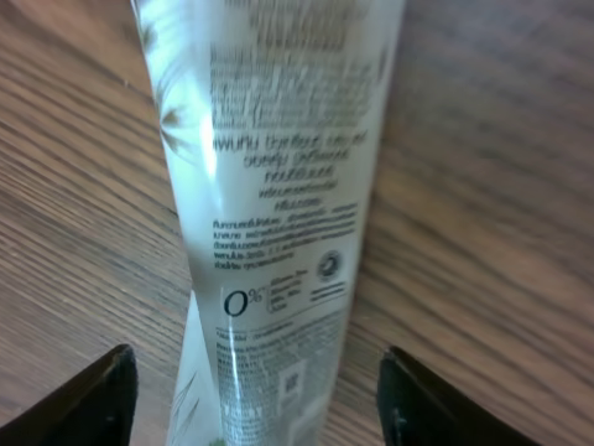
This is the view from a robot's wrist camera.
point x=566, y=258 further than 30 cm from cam no
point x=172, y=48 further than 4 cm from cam yes
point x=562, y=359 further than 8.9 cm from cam yes
